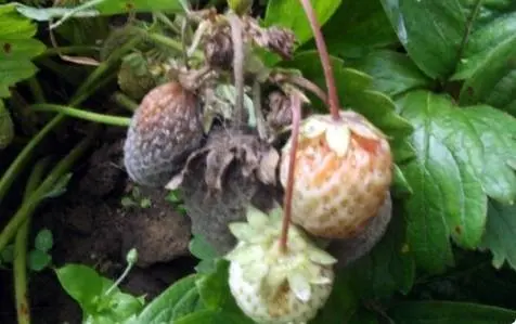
The green leaf located at x=440, y=182 is how far from the camera (centimeters)? Use a full sentence. From where the picture was taken, the green leaf located at x=440, y=182 is about 42.3 cm away.
Distance between the strawberry stalk located at x=291, y=169 and the strawberry calyx located at x=276, y=260 please
Measure in centimeters. Use a full sentence. The straight-line distance between the strawberry stalk located at x=291, y=169 and the strawberry calyx located at x=276, y=260 is 2.2 cm.
Is the strawberry calyx located at x=276, y=260 out past 21 cm from the camera? True or false? true
Can you tell if the rotting strawberry located at x=338, y=175 is more than 20 cm away from the camera? True or false? true
Nearer to camera: the strawberry stalk located at x=291, y=169, or the green stem located at x=82, y=114? Use a full sentence. Between the strawberry stalk located at x=291, y=169 and the green stem located at x=82, y=114, the one more in the foreground is the strawberry stalk.
What distance is there between the rotting strawberry located at x=338, y=175 and the green stem located at x=82, y=114 (centimeters)? Use a full sentence. The estimated distance from the green stem located at x=82, y=114 to the rotting strawberry located at x=338, y=175 is 13.3 cm.
